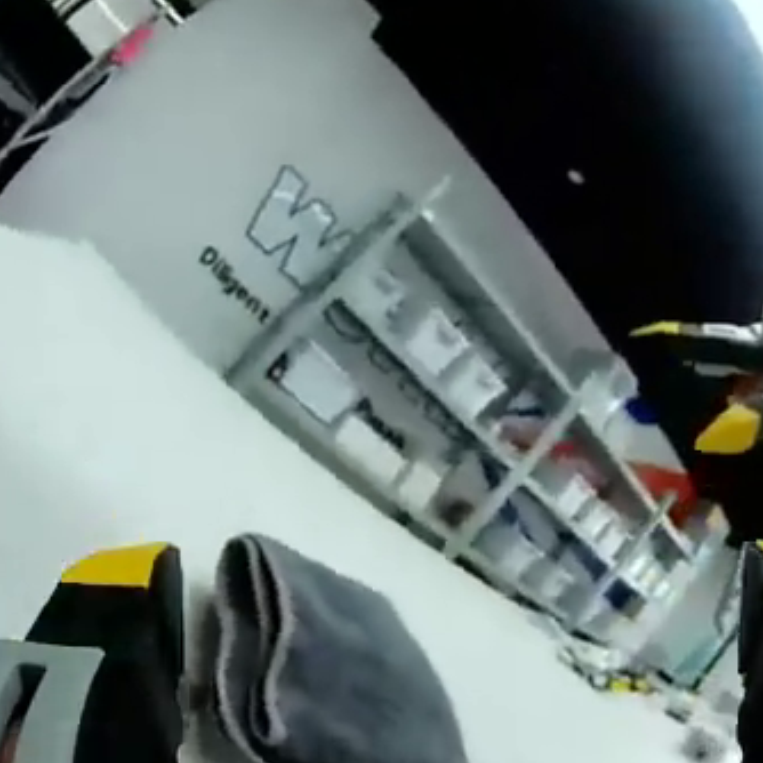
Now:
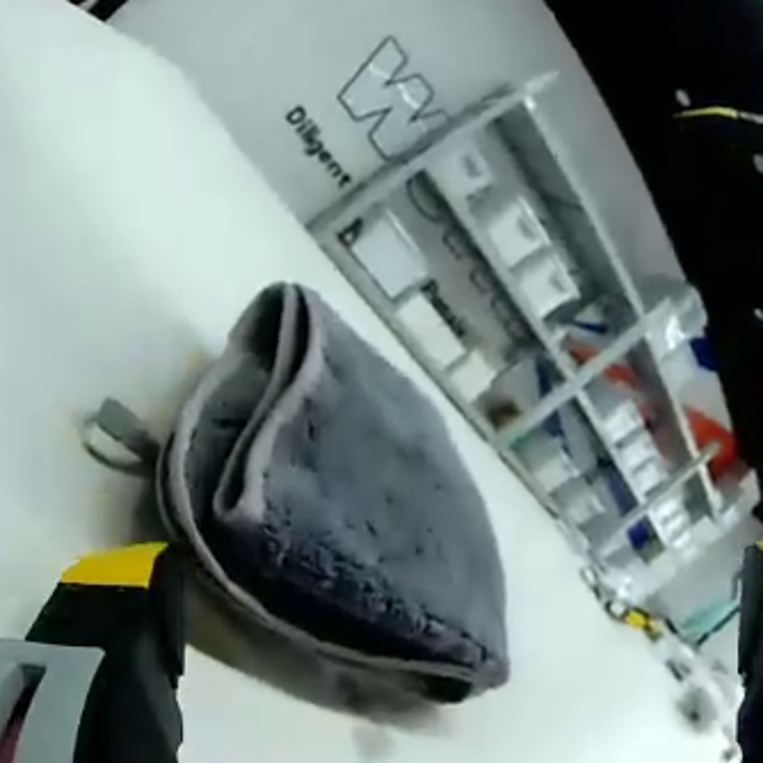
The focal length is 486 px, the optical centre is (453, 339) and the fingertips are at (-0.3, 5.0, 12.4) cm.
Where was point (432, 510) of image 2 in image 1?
[390, 689]
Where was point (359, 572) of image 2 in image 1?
[351, 746]
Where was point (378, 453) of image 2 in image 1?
[345, 666]
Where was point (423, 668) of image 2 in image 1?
out of view
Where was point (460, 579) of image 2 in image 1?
[419, 730]
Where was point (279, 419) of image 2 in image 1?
[275, 670]
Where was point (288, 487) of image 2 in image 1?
[293, 707]
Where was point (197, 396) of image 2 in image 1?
[219, 665]
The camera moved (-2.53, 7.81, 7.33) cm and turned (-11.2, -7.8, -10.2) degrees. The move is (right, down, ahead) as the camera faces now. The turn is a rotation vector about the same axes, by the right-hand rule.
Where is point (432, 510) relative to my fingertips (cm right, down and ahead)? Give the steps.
In image 1: (390, 689)
Lens distortion: too large to triangulate
Depth ≈ 19.1 cm
Right of the camera ≈ -0.8 cm
Down from the camera ≈ 7.0 cm
From the fingertips = (right, down, depth) - fingertips = (-0.8, 7.0, 19.1) - (-0.3, 5.0, 12.4) = (-0.5, 2.0, 6.7) cm
Between the fingers? no
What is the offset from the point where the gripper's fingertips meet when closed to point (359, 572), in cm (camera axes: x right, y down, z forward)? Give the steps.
In image 1: (351, 746)
Lens distortion: too large to triangulate
Depth ≈ 13.3 cm
Right of the camera ≈ -2.8 cm
Down from the camera ≈ 7.0 cm
From the fingertips = (right, down, depth) - fingertips = (-2.8, 7.0, 13.3) - (-0.3, 5.0, 12.4) = (-2.5, 2.0, 0.9) cm
Between the fingers? no
